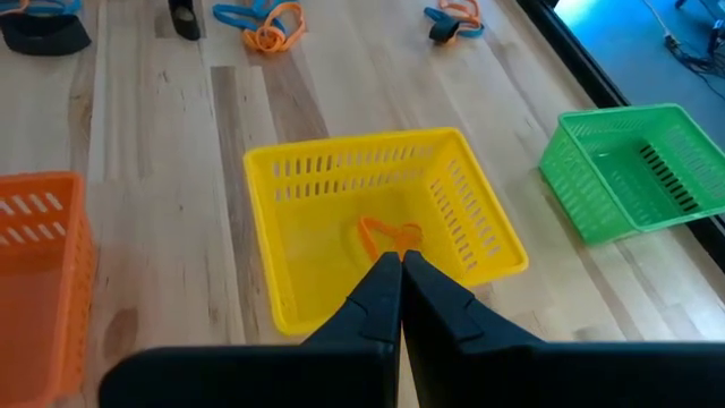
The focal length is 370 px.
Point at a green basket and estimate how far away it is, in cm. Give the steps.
Position in the image: (632, 166)
Endpoints: (619, 107), (648, 230)
Span in pixels = √((648 − 619)² + (230 − 107)²) = 126 px
True span ≈ 11.5 cm
Depth = focal length × true span / span in pixels = 370 × 11.5 / 126 = 33.8 cm
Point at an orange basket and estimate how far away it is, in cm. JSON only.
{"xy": [47, 243], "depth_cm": 21.4}
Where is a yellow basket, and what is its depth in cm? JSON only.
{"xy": [399, 177], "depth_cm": 28.6}
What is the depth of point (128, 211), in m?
0.24
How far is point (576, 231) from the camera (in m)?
0.32
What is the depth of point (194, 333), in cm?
21.5
